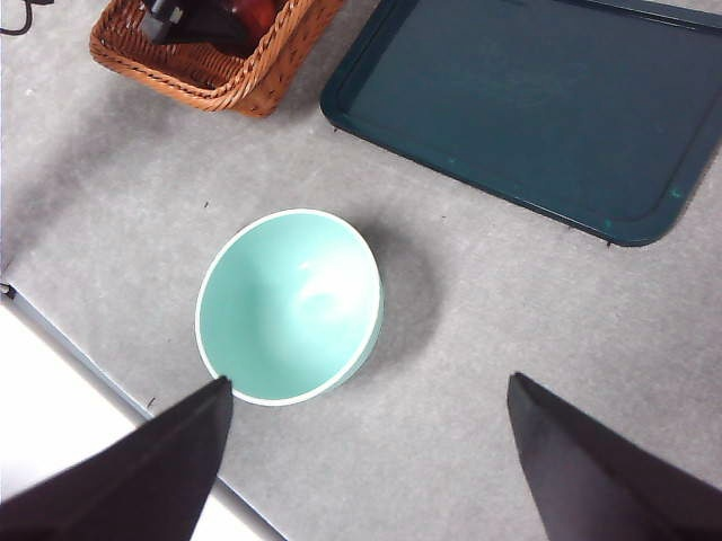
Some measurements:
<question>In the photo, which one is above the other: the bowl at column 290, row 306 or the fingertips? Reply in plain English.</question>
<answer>The bowl at column 290, row 306 appears above the fingertips in the photo.</answer>
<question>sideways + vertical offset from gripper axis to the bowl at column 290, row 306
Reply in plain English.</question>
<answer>In the tool frame, pointing the fingers straight at the bowl at column 290, row 306 calls for a shift of 5.4 cm left and 7.4 cm down.</answer>
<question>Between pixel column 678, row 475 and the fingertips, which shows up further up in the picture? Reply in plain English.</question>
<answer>In the picture, the fingertips appear further up.</answer>
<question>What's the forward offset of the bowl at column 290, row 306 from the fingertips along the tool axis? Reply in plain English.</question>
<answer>Along where the gripper points, the separation between its tips and the bowl at column 290, row 306 is 20.5 cm.</answer>
